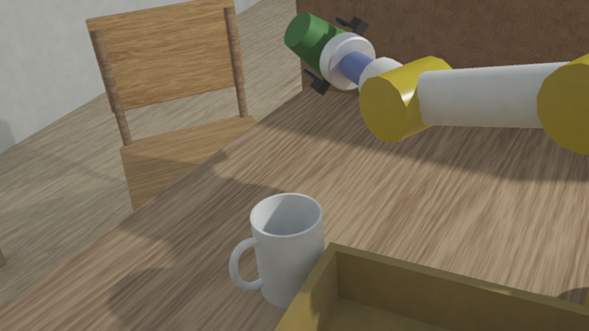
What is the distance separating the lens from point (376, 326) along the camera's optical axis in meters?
0.566

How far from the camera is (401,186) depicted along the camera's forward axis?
799 millimetres

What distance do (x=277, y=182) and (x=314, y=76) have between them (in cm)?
18.3

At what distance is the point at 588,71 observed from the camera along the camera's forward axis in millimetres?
451

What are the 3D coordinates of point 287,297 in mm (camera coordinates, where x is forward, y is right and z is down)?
(593, -8, 154)

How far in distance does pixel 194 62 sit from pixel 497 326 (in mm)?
1246

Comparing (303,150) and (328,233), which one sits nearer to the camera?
(328,233)

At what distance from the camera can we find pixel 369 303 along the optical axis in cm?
58.8

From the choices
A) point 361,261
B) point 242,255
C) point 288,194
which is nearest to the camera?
point 361,261

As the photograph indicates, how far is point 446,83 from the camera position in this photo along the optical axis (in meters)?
0.587

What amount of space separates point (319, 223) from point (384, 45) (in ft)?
1.846

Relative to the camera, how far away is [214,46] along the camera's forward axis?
5.088 ft

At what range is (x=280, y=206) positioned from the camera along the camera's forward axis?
24.46 inches

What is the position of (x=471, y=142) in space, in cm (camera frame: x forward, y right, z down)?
(90.0, 31.3, -4.1)

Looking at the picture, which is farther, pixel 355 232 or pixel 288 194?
pixel 355 232

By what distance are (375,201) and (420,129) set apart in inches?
6.56

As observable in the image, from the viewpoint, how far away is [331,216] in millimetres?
749

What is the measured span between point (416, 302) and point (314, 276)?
11.7 centimetres

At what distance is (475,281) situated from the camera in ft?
1.686

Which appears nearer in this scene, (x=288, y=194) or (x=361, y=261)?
(x=361, y=261)

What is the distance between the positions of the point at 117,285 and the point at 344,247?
12.01 inches

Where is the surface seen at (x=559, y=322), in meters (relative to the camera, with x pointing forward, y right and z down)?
(0.485, 0.252, 0.150)

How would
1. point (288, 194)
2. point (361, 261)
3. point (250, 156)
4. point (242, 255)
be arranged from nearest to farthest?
point (361, 261) < point (288, 194) < point (242, 255) < point (250, 156)
